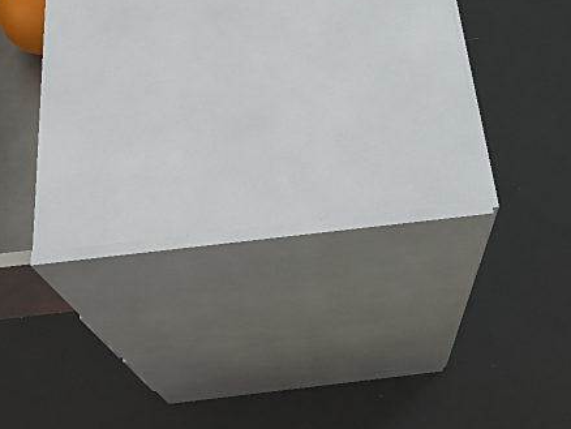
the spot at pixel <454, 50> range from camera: 49.3 cm
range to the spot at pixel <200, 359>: 66.2 cm
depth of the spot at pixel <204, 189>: 47.2 cm
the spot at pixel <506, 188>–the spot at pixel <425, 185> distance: 39.8 cm
